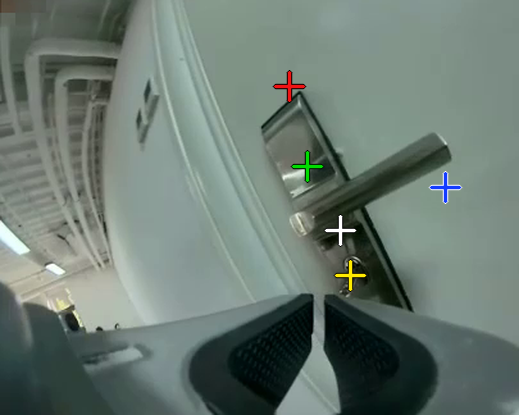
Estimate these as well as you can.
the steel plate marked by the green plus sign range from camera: 193 millimetres
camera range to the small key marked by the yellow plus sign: 189 millimetres
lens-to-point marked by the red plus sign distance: 191 millimetres
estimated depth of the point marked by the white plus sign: 183 millimetres
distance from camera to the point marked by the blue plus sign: 109 millimetres
